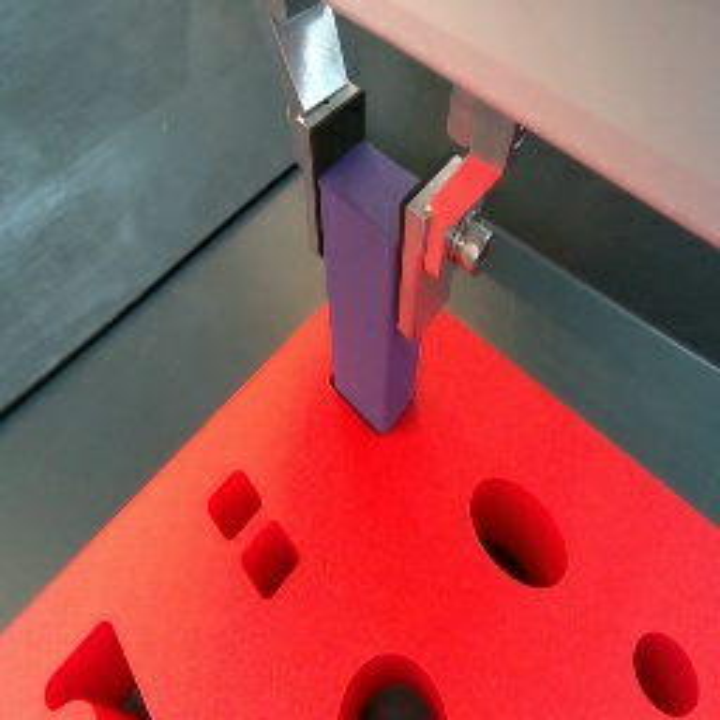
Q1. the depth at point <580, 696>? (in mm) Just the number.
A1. 135

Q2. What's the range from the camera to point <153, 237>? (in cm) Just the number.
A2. 31.5

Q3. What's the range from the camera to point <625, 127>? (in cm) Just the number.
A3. 6.5

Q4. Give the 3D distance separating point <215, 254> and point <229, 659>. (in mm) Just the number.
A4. 230

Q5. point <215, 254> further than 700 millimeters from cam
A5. No.

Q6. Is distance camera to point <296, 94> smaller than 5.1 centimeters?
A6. No.

